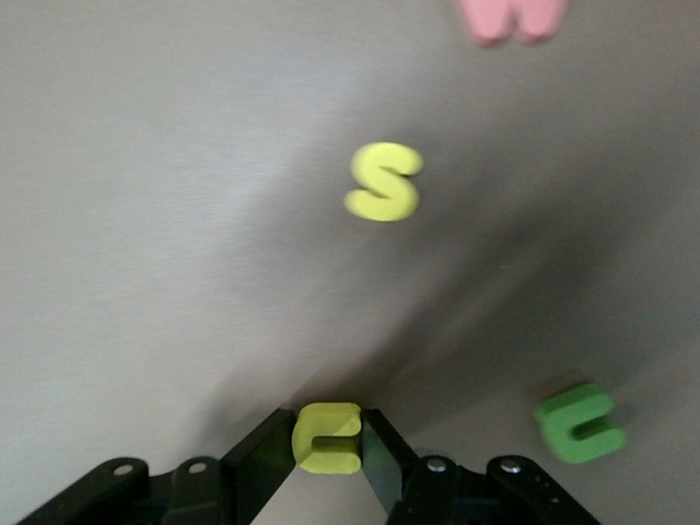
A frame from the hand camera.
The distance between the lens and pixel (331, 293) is 14.5 centimetres.
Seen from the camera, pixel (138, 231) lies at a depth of 14.3 centimetres.
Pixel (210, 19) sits 13.1 centimetres from the camera.
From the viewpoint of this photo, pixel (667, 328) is 14.5 centimetres away.
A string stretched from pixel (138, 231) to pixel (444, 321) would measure 10.9 centimetres.
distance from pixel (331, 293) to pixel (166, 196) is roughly 6.4 centimetres
